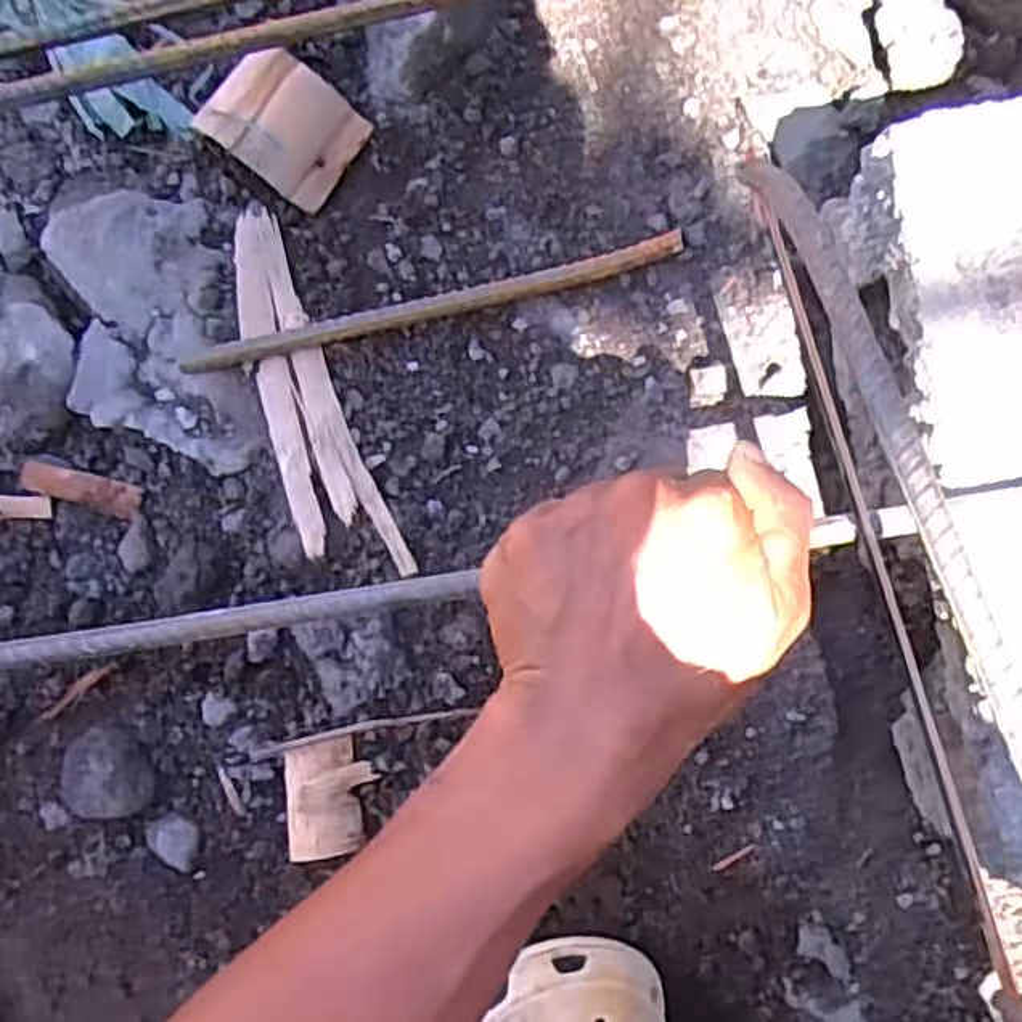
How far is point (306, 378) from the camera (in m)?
0.47
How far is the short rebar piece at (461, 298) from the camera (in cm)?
46.3
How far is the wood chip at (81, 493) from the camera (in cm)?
47.3
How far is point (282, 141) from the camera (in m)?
0.46
